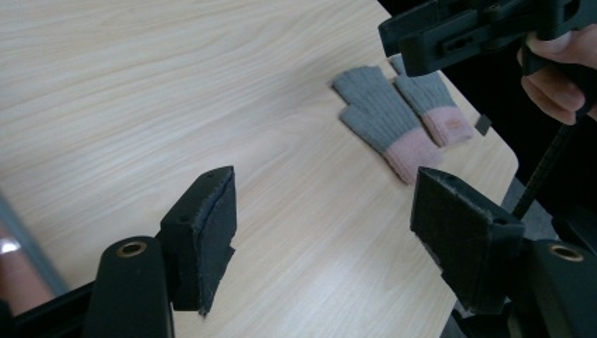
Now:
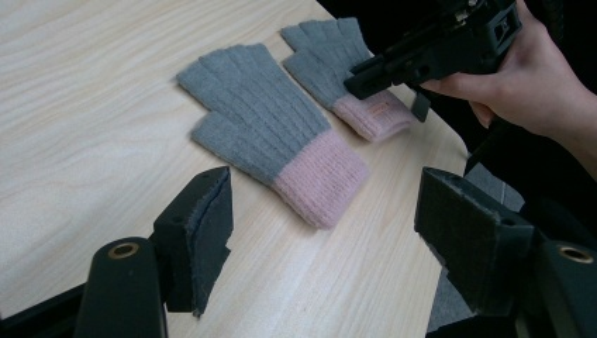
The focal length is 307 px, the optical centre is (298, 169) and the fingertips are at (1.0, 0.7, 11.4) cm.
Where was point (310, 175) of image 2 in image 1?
[408, 151]
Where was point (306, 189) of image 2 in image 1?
[405, 158]
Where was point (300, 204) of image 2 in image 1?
[401, 167]
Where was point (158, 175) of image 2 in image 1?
[322, 135]
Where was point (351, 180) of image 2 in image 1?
[432, 159]
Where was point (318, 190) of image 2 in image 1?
[412, 161]
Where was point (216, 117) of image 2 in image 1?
[353, 108]
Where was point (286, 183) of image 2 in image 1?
[394, 153]
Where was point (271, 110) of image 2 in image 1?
[384, 109]
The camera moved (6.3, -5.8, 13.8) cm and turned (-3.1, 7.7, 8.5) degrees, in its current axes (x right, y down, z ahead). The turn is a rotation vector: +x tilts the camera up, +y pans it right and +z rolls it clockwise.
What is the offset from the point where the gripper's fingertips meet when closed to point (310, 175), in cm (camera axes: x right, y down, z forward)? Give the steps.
In image 1: (408, 151)
Lens distortion: small
With the camera's turn undone = (408, 151) rotated by (3.1, -7.7, -8.5) degrees = (359, 123)
Parallax in y = 123 - 175 = -52 px
Pixels from centre = 123 - 169 = -46 px
Depth = (focal length * move down - pixels from centre * move ahead) / parallax = (307 * (-5.8) - (-46) * 13.8) / (-52) = (-1780.6 - (-634.8)) / (-52) = -1145.8 / (-52) = 22.0 cm
Right of the camera = (x - centre x) * depth / focal length = (310 - 298) * 22.0 / 307 = 0.9 cm
Down from the camera = (y - centre y) * depth / focal length = (175 - 169) * 22.0 / 307 = 0.4 cm
Offset = (right, down, depth) - fingertips = (0.9, 0.4, 22.0) - (1.0, 0.7, 11.4) = (-0.1, -0.3, 10.6) cm
Would the fingertips close on that exact spot? no
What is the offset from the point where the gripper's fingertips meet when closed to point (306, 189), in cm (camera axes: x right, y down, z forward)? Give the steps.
In image 1: (405, 158)
Lens distortion: small
With the camera's turn undone = (405, 158) rotated by (3.1, -7.7, -8.5) degrees = (357, 130)
Parallax in y = 130 - 189 = -59 px
Pixels from centre = 130 - 169 = -39 px
Depth = (focal length * move down - pixels from centre * move ahead) / parallax = (307 * (-5.8) - (-39) * 13.8) / (-59) = (-1780.6 - (-538.2)) / (-59) = -1242.4 / (-59) = 21.1 cm
Right of the camera = (x - centre x) * depth / focal length = (306 - 298) * 21.1 / 307 = 0.5 cm
Down from the camera = (y - centre y) * depth / focal length = (189 - 169) * 21.1 / 307 = 1.4 cm
Offset = (right, down, depth) - fingertips = (0.5, 1.4, 21.1) - (1.0, 0.7, 11.4) = (-0.5, 0.7, 9.7) cm
Would the fingertips close on that exact spot? no
